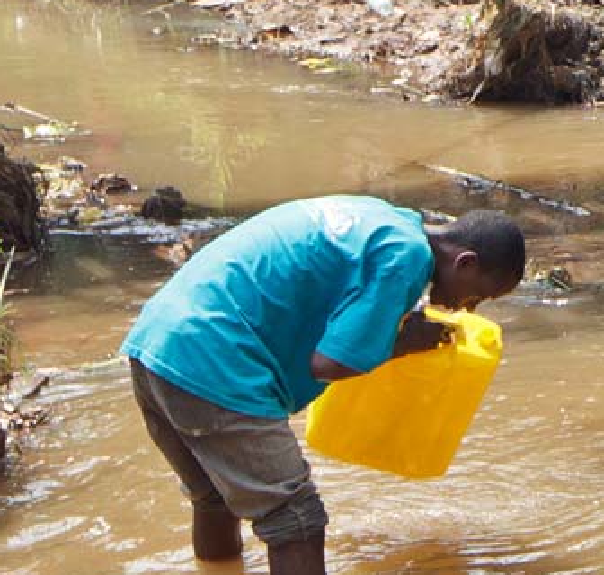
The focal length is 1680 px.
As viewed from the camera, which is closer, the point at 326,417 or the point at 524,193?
the point at 326,417

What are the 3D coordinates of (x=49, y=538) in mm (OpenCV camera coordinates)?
(-760, 754, 5011)

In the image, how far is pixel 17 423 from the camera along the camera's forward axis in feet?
19.9

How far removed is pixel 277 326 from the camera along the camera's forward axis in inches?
160

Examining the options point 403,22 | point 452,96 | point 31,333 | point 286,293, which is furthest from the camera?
point 403,22

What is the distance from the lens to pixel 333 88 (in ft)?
49.4

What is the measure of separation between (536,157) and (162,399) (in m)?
8.01

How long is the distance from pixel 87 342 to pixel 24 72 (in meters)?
9.29

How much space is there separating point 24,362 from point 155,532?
206 centimetres

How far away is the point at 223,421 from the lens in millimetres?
4081

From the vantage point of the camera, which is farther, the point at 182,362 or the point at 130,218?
the point at 130,218

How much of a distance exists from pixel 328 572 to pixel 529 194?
5978 millimetres

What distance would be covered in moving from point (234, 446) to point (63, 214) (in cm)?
599

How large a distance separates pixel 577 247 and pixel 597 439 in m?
3.35

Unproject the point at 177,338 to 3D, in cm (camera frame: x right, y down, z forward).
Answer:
(-30, 12, 405)

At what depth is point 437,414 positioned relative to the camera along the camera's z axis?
14.8 ft

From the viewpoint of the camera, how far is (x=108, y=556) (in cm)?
486

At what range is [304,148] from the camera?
12.2m

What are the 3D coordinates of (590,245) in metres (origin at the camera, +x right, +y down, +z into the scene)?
(1.55, -0.23, 9.04)

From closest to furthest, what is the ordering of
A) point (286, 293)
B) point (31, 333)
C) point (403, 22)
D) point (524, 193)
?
point (286, 293), point (31, 333), point (524, 193), point (403, 22)

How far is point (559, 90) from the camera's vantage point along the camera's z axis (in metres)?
14.2

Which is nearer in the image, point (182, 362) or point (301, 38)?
point (182, 362)

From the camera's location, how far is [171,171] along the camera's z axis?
1146cm
